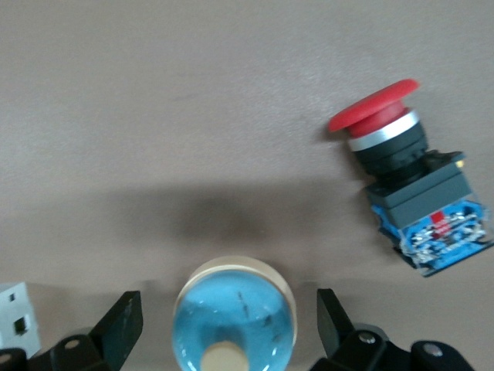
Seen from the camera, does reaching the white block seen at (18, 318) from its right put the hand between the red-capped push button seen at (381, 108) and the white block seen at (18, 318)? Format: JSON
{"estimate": "yes"}
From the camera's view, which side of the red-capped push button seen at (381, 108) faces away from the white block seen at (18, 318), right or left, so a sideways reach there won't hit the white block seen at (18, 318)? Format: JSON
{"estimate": "right"}
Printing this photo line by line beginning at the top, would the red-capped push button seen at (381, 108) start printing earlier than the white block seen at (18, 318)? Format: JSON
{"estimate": "yes"}
